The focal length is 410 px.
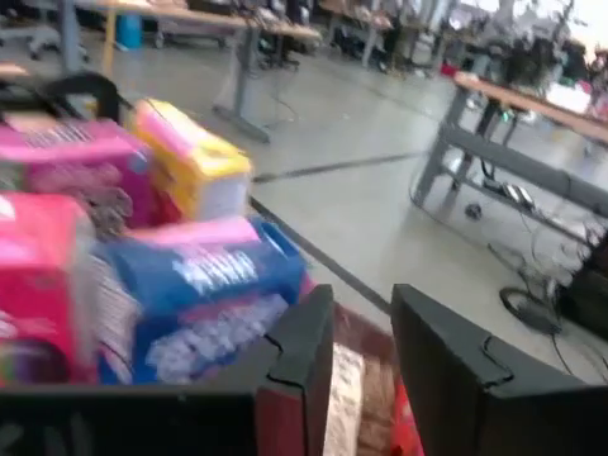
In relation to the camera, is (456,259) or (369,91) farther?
(369,91)

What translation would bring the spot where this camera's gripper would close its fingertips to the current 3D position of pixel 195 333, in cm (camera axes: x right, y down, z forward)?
(-5.2, 1.7, 3.3)

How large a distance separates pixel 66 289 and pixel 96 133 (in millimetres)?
111

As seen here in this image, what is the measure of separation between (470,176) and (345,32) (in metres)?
3.897

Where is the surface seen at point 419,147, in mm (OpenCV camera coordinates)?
(1020, -706, 3576)

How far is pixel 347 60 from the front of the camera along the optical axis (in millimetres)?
6077

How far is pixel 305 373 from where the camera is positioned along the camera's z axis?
0.062 m

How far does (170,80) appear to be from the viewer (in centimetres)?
360.7

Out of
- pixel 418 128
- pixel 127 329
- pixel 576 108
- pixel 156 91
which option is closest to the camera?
pixel 127 329

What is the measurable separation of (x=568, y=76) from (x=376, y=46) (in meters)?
4.206

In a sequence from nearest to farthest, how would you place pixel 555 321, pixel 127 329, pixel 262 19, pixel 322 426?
1. pixel 322 426
2. pixel 127 329
3. pixel 555 321
4. pixel 262 19

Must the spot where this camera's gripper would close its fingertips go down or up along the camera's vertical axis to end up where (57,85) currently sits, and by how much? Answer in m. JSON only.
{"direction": "up", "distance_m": 0.192}

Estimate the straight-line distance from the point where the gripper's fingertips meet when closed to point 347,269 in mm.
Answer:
1730

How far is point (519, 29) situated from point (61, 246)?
108.44 inches

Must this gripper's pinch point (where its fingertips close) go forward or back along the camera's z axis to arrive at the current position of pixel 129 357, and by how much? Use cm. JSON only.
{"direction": "forward", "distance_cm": 2.5}

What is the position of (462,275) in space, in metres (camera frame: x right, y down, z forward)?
(0.781, 0.233, 1.984)

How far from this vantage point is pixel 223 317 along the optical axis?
0.473 ft

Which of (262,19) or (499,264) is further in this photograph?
(262,19)

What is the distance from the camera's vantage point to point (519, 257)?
226.2cm

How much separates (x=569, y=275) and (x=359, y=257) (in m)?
1.097

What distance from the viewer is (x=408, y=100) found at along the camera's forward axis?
502.8 cm

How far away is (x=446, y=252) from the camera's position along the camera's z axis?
214.8cm

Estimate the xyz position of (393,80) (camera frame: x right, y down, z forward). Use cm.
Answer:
(122.7, -202.0, 558.9)

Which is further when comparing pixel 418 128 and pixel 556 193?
pixel 418 128

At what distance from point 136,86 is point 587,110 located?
9.944 ft

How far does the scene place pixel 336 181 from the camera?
8.490ft

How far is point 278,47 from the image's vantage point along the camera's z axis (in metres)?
2.969
